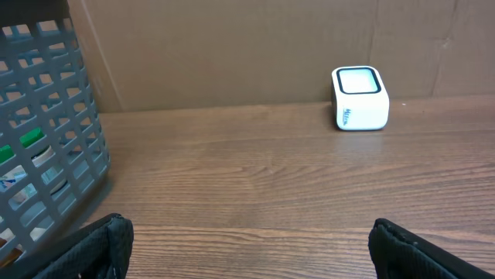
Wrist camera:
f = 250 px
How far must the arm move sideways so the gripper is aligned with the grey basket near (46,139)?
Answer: It's 21.3 centimetres to the left.
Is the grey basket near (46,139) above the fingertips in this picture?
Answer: Yes.
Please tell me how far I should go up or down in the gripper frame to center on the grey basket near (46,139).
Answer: Move the gripper 4.3 centimetres down.
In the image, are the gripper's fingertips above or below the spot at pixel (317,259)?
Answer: In the image, the gripper's fingertips are above the spot at pixel (317,259).
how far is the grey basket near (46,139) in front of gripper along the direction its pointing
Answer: Still 16.5 centimetres.
